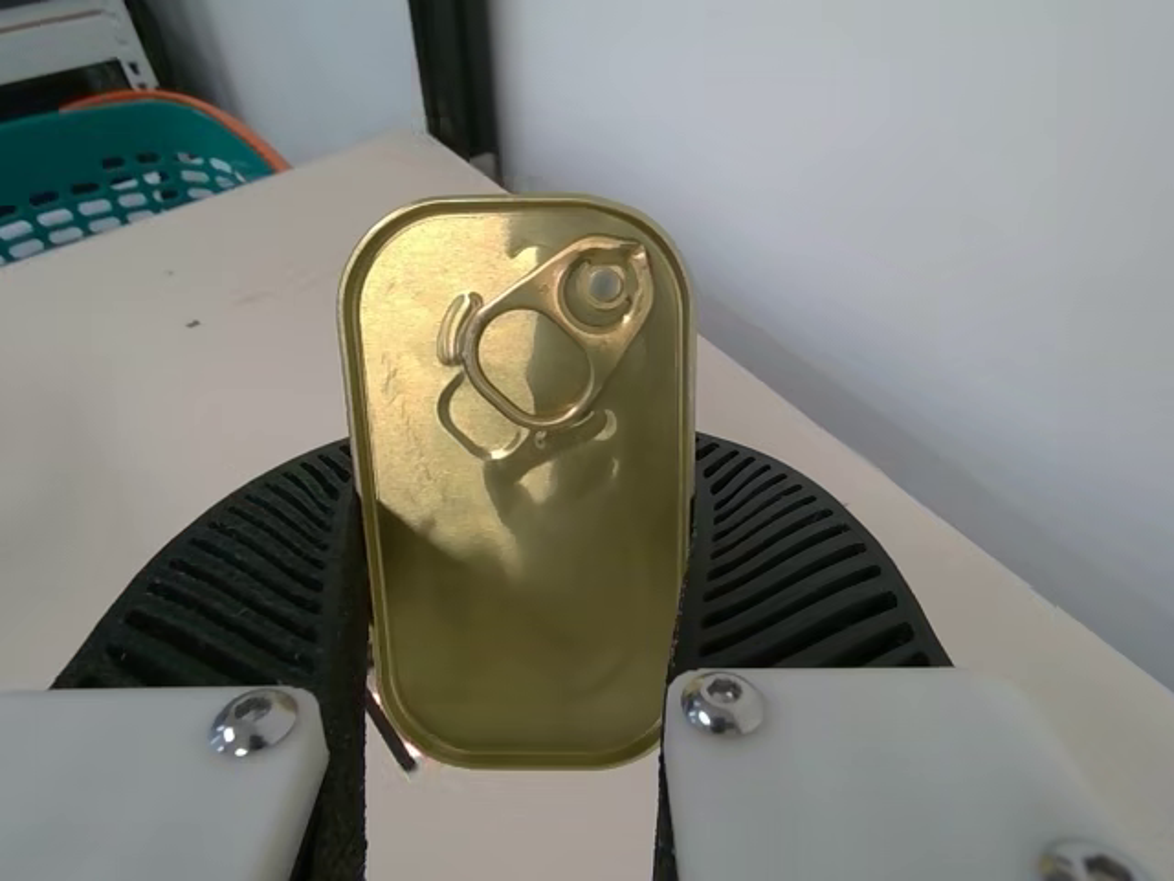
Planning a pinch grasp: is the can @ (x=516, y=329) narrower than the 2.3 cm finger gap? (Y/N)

N

